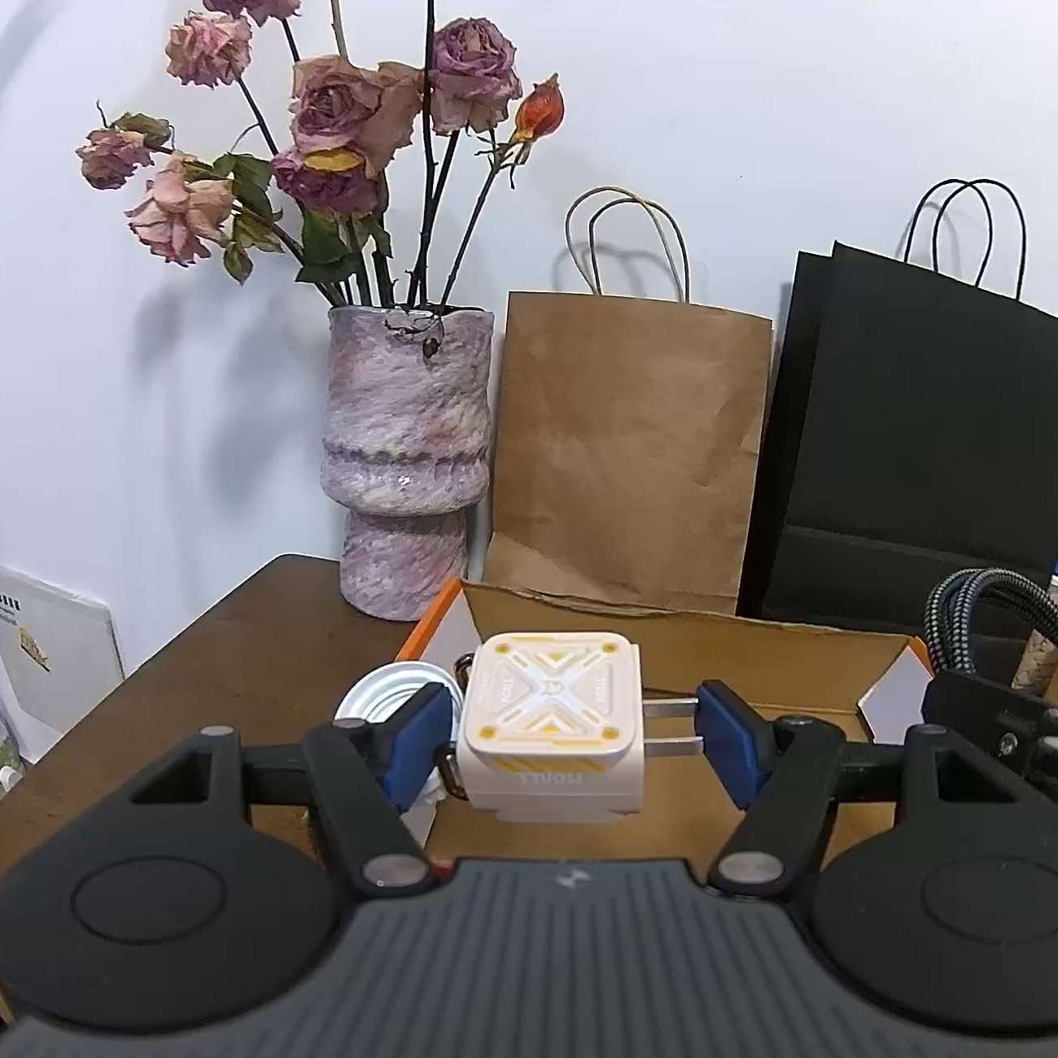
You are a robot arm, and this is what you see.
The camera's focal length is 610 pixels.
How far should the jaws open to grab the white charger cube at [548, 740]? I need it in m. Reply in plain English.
The span of the white charger cube at [548, 740] from edge to edge is 0.040 m.

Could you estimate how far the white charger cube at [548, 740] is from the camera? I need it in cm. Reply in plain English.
Measured from the camera, the white charger cube at [548, 740] is 12.4 cm away.

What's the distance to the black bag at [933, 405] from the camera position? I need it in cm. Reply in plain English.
Relative to the camera, the black bag at [933, 405] sits at a depth of 36.4 cm.

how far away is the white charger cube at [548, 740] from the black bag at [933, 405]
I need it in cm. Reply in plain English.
Between the black bag at [933, 405] and the white charger cube at [548, 740], the distance is 37.7 cm.

